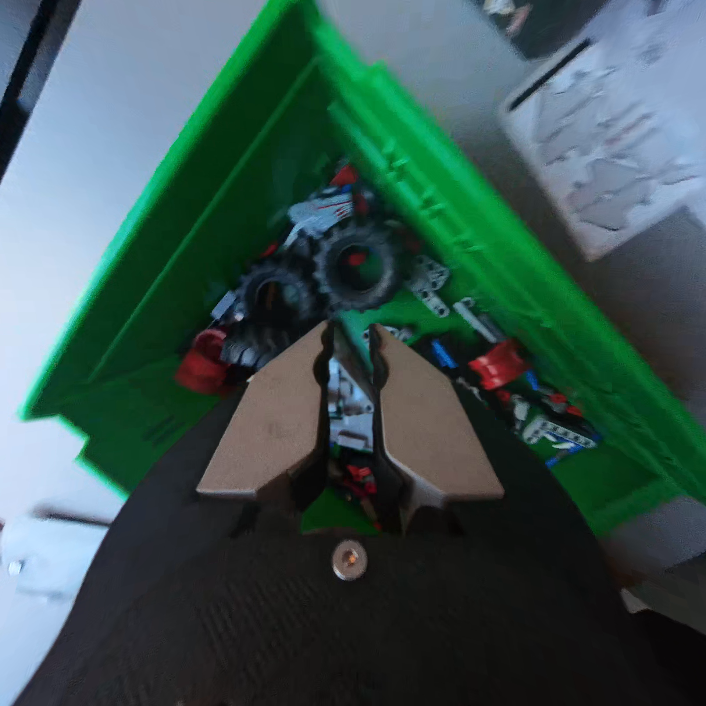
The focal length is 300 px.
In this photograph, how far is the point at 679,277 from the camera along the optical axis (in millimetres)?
185

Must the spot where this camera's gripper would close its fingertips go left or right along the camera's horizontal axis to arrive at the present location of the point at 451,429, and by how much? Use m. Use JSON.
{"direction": "right", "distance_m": 0.026}

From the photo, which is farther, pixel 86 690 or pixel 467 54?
pixel 467 54

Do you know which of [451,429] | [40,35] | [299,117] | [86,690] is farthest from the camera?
[40,35]

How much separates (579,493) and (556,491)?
0.186 metres

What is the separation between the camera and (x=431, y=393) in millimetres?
90

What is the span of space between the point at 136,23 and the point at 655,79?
0.298 m

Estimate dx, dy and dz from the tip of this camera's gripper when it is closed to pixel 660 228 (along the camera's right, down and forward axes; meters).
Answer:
(0.186, -0.060, 0.026)

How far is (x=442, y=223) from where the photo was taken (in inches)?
5.39

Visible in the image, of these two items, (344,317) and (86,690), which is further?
(344,317)

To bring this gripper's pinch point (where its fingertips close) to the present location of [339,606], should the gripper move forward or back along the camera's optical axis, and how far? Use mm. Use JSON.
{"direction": "back", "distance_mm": 108}

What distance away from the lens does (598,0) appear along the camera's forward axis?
0.500 feet

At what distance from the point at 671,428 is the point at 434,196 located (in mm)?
132

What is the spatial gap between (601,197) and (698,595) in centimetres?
47.5

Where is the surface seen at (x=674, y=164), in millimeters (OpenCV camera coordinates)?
(182, -106, 167)

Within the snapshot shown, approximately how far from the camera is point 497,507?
0.061 meters

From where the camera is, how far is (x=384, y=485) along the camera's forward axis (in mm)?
78

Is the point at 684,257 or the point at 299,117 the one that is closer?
the point at 299,117

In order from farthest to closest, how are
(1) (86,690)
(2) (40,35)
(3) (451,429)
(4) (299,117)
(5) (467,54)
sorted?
(2) (40,35) > (5) (467,54) > (4) (299,117) > (3) (451,429) > (1) (86,690)

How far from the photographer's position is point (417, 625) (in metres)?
0.043

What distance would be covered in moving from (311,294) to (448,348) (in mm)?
100

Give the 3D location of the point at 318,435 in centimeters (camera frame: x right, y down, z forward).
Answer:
(-0.9, 2.1, 7.6)

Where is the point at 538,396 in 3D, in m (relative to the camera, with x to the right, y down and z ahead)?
(0.133, 0.032, 0.213)

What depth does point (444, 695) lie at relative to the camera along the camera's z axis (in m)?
0.037

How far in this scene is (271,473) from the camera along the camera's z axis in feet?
0.221

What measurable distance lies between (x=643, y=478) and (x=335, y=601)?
0.747ft

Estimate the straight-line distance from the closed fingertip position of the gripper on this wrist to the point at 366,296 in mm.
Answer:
32
